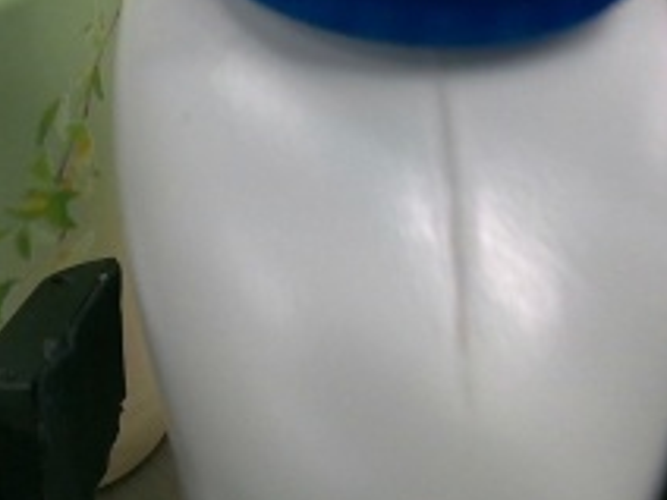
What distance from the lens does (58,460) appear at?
0.071m

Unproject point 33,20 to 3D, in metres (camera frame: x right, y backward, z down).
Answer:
(-0.043, -0.095, -0.033)

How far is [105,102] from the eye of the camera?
0.119 meters

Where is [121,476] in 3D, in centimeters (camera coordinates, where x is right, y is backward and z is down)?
(-7.3, -22.5, 7.8)

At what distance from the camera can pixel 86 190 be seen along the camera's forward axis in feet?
0.406

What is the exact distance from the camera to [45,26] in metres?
0.098

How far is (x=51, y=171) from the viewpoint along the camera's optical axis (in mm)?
114

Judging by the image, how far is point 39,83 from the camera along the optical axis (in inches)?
4.02

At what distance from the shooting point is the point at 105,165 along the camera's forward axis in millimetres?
126

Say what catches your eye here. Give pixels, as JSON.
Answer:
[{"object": "white bottle", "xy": [410, 300]}]

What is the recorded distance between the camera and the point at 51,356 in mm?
72
